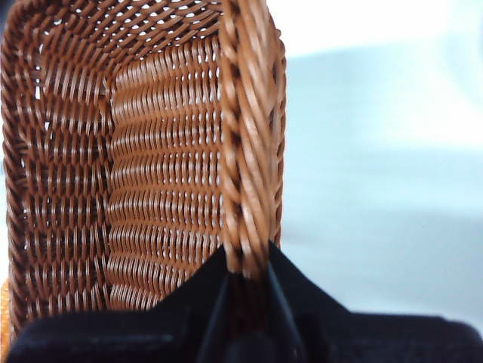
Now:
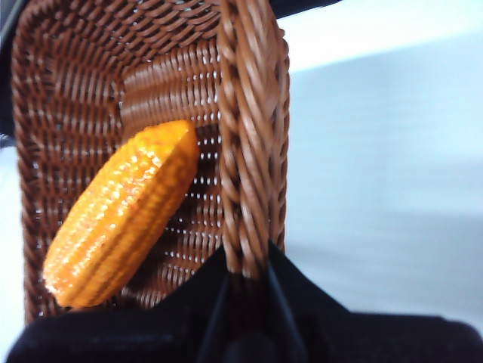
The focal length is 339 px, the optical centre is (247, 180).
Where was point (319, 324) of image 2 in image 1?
on the gripper
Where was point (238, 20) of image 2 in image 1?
moved
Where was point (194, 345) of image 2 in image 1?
on the gripper
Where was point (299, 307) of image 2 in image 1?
on the gripper
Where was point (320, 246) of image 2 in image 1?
hidden
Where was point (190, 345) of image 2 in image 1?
on the gripper
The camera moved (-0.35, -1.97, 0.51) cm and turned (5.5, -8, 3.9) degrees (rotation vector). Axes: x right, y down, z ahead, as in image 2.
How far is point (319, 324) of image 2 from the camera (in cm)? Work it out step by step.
Match in image 1: it moves with the camera, so can't triangulate
Depth by eye ≈ 6.3 cm
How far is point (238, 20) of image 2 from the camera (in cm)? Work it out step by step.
Match in image 1: it moved, so can't triangulate
Depth by eye ≈ 10.7 cm
